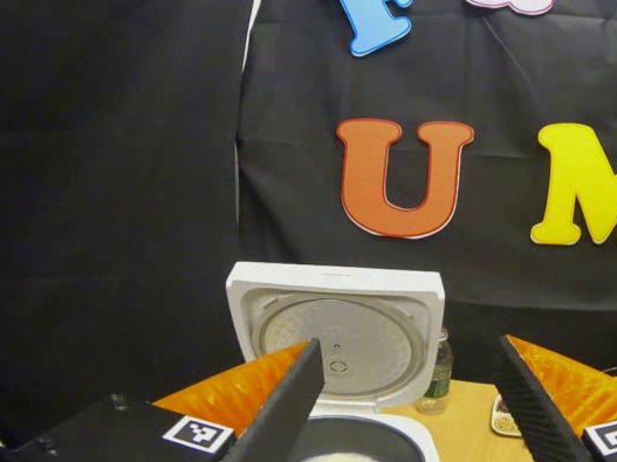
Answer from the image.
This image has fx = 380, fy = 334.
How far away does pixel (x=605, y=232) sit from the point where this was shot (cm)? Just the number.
56.3
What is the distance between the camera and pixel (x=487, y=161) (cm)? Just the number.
67.7
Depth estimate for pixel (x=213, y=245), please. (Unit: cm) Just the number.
90.7
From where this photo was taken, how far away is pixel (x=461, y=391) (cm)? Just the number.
62.3
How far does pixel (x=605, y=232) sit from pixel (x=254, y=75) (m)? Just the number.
0.935
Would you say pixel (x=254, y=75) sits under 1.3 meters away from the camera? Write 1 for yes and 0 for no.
1
